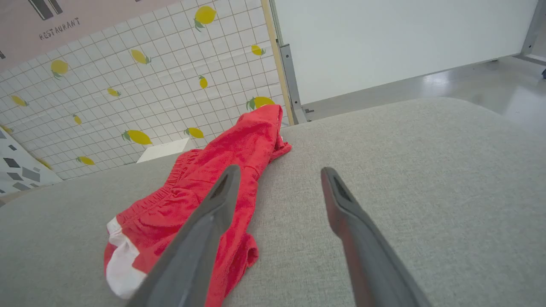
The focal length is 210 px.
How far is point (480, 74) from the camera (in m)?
1.01
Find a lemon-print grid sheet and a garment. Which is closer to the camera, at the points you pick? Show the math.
Lemon-print grid sheet: at (152, 83), depth: about 80.0 cm
Garment: at (143, 228), depth: about 21.4 cm
Comparison: 21.4 < 80.0
Answer: garment
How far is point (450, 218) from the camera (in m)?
0.19
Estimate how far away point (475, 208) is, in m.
0.19
